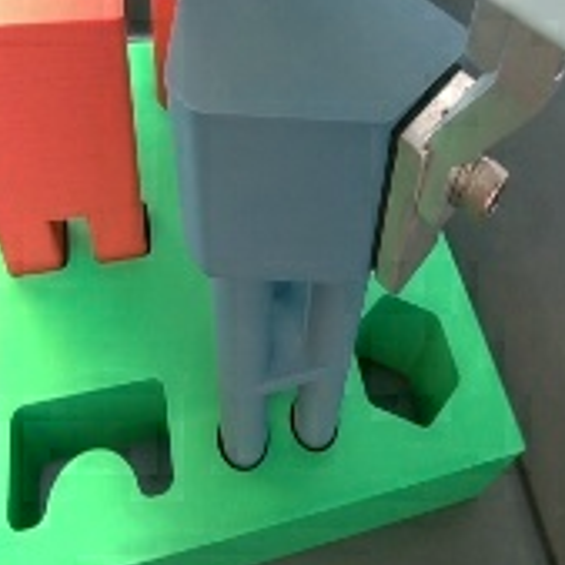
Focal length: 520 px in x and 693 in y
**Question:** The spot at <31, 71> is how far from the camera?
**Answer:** 177 millimetres

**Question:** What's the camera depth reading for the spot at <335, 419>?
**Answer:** 211 millimetres

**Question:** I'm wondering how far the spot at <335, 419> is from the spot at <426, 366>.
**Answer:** 87 millimetres

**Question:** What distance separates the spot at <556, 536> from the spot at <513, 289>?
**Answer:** 103 millimetres

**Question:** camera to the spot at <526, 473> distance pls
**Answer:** 279 millimetres

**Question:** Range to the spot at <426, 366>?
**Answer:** 278 millimetres

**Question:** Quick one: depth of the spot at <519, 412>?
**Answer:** 289 millimetres

